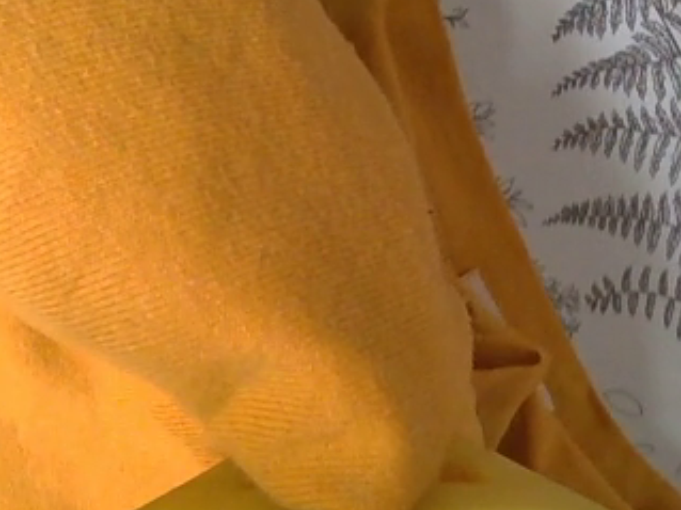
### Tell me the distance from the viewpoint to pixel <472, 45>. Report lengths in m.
0.185 m

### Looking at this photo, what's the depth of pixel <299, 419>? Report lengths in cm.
7.2 cm

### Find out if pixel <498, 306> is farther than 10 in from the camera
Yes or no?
no

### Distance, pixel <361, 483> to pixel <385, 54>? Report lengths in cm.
11.0 cm

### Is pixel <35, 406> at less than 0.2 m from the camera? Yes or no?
yes

